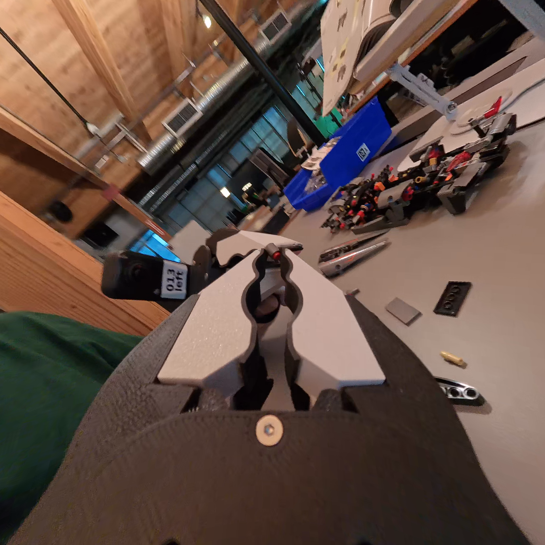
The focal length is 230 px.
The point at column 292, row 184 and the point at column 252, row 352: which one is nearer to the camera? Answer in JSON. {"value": "point at column 252, row 352"}
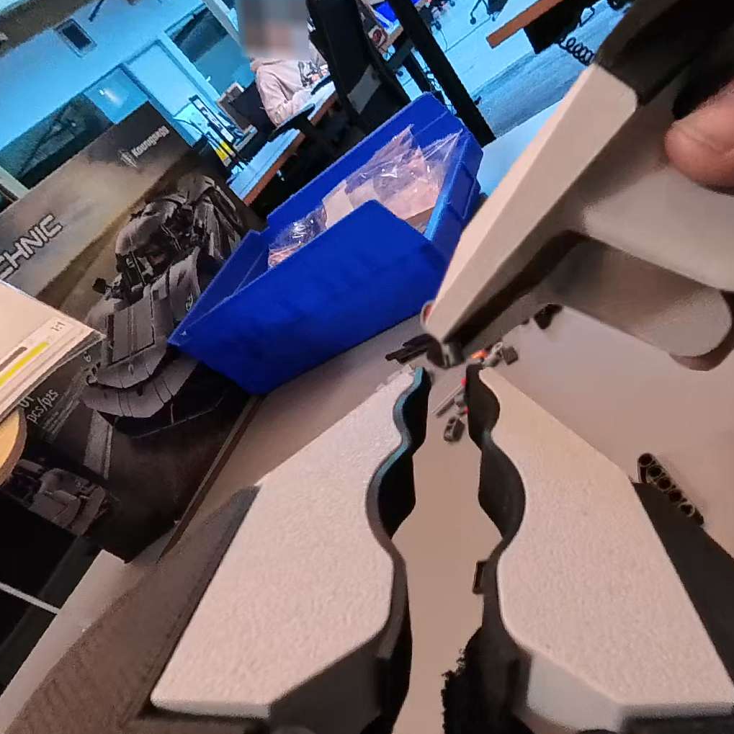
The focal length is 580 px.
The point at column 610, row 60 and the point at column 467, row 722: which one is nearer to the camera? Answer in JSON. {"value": "point at column 610, row 60"}
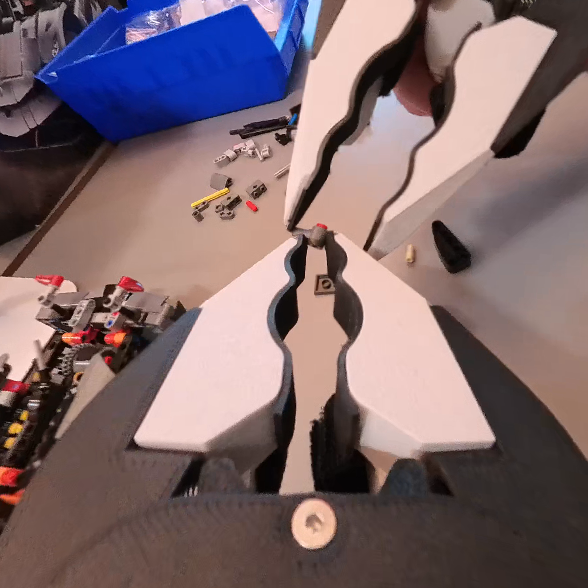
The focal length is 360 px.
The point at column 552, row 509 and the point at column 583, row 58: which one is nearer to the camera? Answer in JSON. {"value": "point at column 552, row 509"}
